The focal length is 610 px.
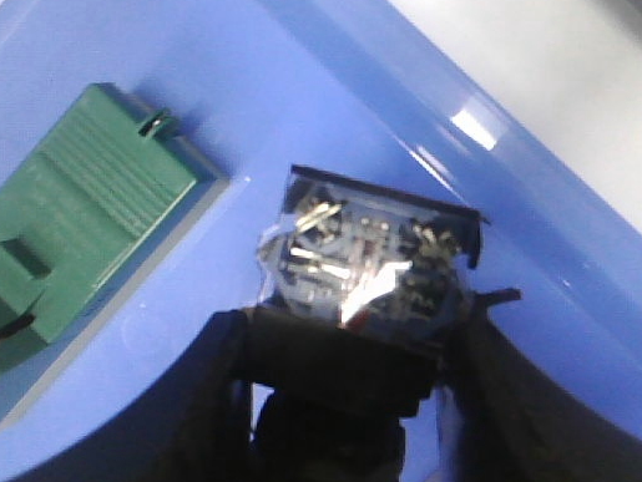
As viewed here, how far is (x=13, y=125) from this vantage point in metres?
0.22

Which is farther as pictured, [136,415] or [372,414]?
[372,414]

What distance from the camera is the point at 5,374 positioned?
17.9 centimetres

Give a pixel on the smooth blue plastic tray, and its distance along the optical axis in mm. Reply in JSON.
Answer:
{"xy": [319, 90], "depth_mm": 199}

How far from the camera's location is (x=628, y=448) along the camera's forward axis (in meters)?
0.07

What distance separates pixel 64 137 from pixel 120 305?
6.2cm

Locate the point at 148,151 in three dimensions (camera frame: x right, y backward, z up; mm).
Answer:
(-50, -180, 26)

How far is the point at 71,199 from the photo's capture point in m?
0.18

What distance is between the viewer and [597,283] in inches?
6.81

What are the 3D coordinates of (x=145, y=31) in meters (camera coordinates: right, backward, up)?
(-0.059, -0.206, 0.070)

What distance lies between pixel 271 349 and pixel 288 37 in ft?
0.40

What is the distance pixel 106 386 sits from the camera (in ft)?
0.73

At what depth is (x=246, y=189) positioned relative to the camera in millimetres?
206

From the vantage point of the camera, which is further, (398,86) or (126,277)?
(126,277)

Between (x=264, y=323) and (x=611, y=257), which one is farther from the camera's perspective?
(x=611, y=257)

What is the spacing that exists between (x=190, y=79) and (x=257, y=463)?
135 mm

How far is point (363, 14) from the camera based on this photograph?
0.17m

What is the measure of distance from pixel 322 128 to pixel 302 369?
10.5 cm
